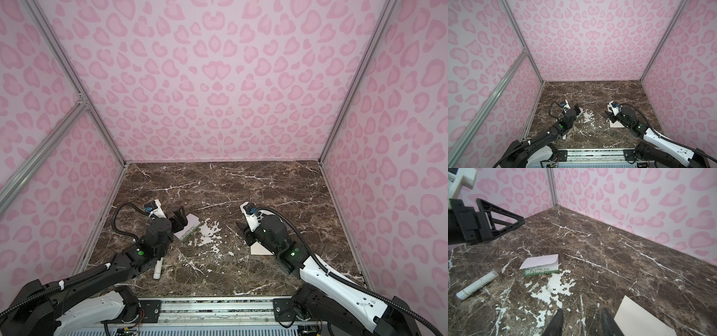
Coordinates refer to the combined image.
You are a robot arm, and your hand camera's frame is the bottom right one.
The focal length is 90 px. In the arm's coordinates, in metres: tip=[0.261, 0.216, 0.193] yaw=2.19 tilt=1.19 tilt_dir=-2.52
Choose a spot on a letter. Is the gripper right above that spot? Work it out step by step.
Letter: pixel (541, 264)
Spot straight below the gripper: (581, 326)
Gap right in the picture: about -0.138 m
Gap up in the picture: about 0.160 m
Picture right, in the arm's axes = (cos(yaw), sin(yaw)) = (cos(2.19), sin(2.19)) = (-0.580, 0.814)
Picture up, in the arm's axes = (-sin(yaw), cos(yaw)) = (-0.814, -0.580)
Move = gap right * picture right + gap up * picture up = -0.138 * (-0.580, 0.814) + 0.160 * (-0.814, -0.580) = (-0.050, -0.205) m
New position = tip + move = (0.261, 0.216) + (-0.050, -0.205) = (0.211, 0.011) m
Length of the move = sqrt((-0.050)^2 + (-0.205)^2) = 0.211 m
Lined up (within 0.02 m)? 0.211 >= 0.02, so no
